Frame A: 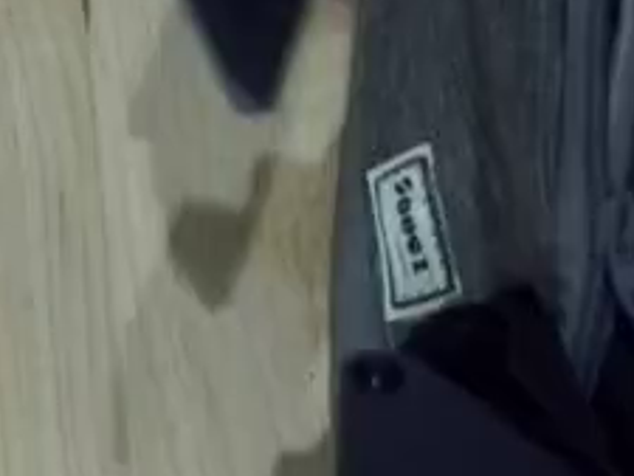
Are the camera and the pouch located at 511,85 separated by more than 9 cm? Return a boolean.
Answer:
True
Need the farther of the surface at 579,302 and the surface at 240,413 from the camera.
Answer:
surface at 240,413
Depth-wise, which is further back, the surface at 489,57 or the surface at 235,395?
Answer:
surface at 235,395
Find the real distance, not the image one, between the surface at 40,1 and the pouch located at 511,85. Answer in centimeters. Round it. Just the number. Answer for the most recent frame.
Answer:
16
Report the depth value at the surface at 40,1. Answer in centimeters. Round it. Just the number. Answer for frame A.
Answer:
30
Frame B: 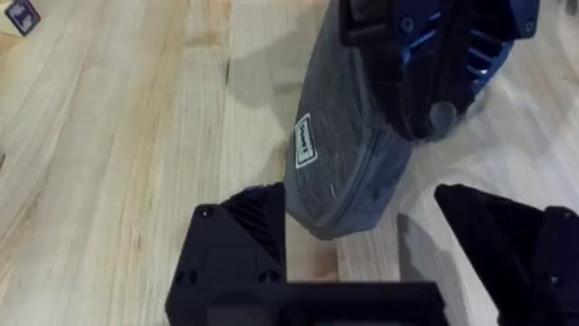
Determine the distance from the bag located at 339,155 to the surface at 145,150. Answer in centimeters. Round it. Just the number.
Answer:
17
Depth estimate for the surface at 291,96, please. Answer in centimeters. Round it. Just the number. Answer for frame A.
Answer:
29
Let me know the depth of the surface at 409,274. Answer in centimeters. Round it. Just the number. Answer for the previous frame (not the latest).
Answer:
22
